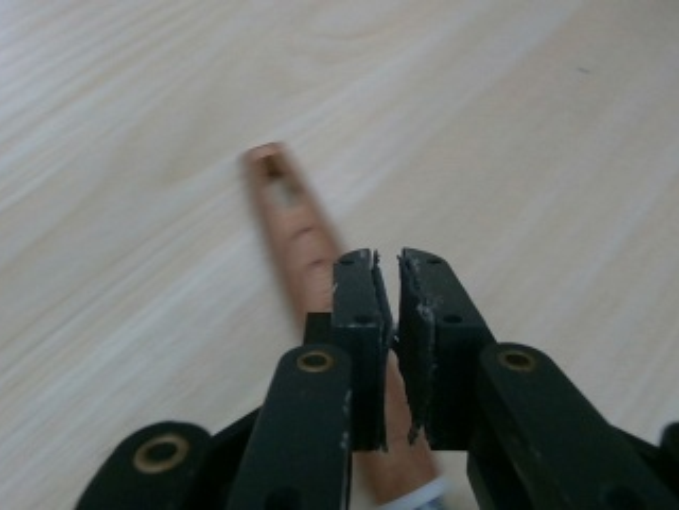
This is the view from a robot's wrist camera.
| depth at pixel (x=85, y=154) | 16 centimeters |
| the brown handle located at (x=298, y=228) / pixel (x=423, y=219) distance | 5 centimeters |
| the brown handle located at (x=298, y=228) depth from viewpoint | 15 centimeters |
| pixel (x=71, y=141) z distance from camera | 16 centimeters |
